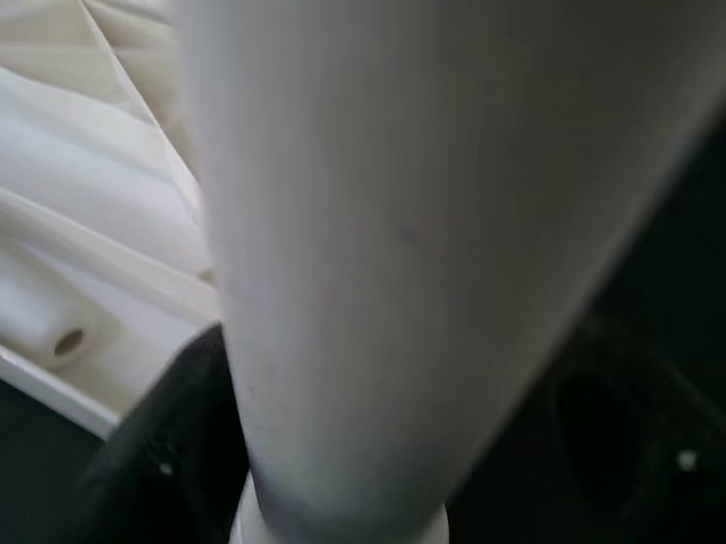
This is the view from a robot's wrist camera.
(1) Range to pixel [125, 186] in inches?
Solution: 7.7
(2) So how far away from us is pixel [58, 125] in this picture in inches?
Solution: 8.6
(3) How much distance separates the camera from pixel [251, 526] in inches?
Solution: 2.8
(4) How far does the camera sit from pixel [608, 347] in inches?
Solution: 2.7
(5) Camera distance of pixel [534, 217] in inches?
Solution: 1.8
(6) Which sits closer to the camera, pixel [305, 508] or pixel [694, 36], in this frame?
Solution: pixel [694, 36]
